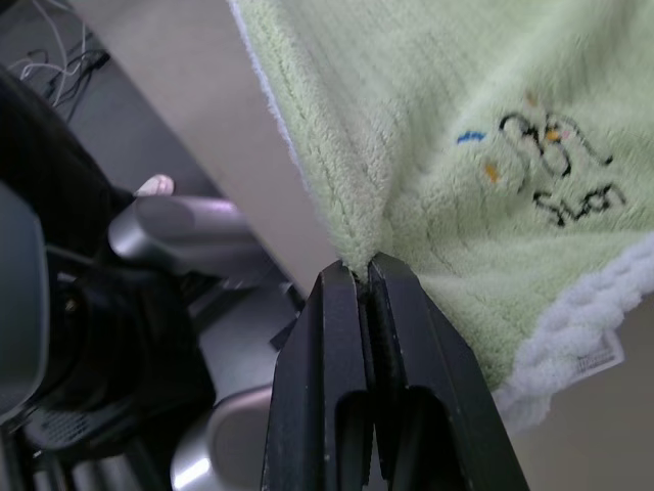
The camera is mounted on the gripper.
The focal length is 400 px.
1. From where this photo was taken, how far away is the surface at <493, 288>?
9.6 cm
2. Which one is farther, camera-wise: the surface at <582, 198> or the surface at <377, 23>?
The surface at <377, 23>
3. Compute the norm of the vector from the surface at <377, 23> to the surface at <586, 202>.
9.5 cm
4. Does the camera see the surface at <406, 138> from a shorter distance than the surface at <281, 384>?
No
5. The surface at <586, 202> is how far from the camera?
11.4 cm
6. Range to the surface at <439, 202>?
11.0 cm
